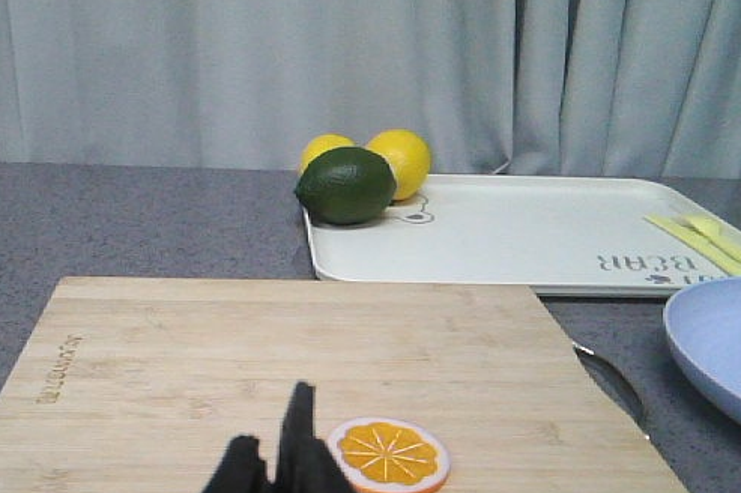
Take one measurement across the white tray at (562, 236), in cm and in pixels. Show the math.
Physical size: about 32.4 cm
Edges: (306, 228), (674, 239)
Size in the image = sqrt((674 - 306)^2 + (239 - 228)^2) = 368 px
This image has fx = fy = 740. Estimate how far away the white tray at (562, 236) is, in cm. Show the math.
Distance = focal length * physical size / size in the image = 740 * 32.4 / 368 = 65.2 cm
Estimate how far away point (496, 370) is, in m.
0.424
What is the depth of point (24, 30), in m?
0.737
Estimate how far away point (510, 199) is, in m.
0.746
